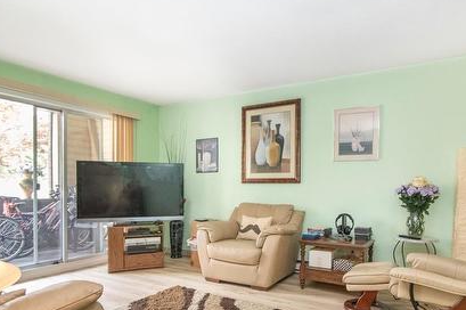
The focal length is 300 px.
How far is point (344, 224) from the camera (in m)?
3.410
